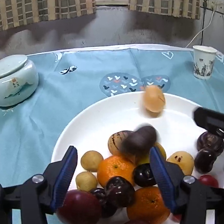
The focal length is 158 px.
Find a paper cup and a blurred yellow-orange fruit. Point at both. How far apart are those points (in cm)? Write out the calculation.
Paper cup: pixel (204, 62), depth ≈ 35.2 cm
Blurred yellow-orange fruit: pixel (154, 101), depth ≈ 24.6 cm
Difference across the image ≈ 20.5 cm
Depth difference = 35.2 - 24.6 = 10.6 cm
Total distance = sqrt(difference across the image^2 + depth difference^2) = sqrt(20.5^2 + 10.6^2) = 23.1 cm
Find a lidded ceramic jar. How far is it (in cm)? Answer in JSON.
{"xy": [11, 83], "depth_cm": 26.9}
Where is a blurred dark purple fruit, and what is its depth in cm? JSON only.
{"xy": [140, 141], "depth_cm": 15.8}
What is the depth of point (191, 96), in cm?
32.0
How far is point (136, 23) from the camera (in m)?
0.900
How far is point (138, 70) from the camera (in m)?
0.401
